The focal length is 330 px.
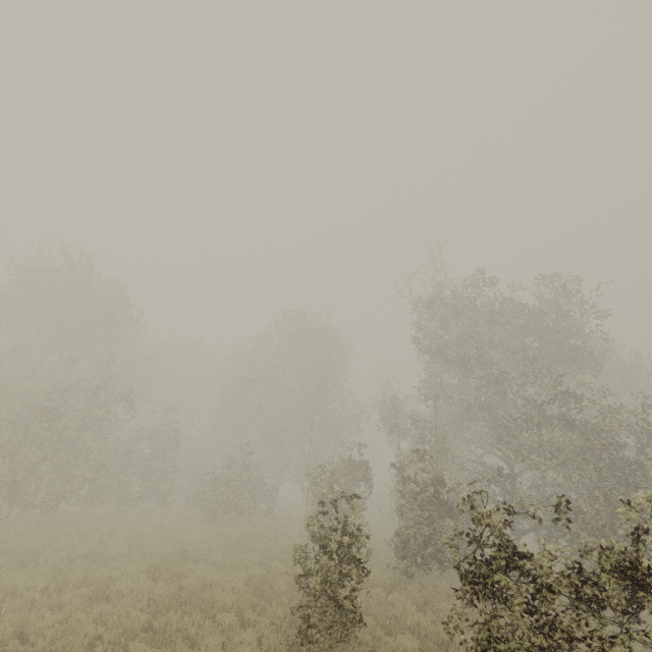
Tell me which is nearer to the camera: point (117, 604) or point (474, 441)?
point (117, 604)

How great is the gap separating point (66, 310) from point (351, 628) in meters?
21.8

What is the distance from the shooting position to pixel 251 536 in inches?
576

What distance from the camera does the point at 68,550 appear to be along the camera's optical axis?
10.9 m

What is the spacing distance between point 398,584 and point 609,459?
894 centimetres

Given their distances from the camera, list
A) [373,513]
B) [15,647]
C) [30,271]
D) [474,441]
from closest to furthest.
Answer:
[15,647] → [474,441] → [30,271] → [373,513]

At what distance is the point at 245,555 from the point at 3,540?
8.66m

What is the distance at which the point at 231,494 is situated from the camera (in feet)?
61.6

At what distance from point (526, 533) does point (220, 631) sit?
13.9 metres

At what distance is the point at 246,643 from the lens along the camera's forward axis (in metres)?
6.76

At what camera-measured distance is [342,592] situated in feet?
19.9

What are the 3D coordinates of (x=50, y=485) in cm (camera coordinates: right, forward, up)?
(-1282, 1516, -742)

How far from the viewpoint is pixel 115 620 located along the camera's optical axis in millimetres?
6746

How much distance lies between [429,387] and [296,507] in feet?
63.4

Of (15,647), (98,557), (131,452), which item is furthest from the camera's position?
(131,452)

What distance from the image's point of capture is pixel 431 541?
11.9 metres

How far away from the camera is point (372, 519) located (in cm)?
2759

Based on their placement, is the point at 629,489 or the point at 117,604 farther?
the point at 629,489

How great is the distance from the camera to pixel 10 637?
239 inches

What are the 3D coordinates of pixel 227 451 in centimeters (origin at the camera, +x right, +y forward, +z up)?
(-878, 2912, -1124)

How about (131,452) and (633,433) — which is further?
(131,452)

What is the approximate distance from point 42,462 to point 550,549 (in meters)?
18.6

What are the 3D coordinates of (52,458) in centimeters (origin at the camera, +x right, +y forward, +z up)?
(-1264, 1507, -615)
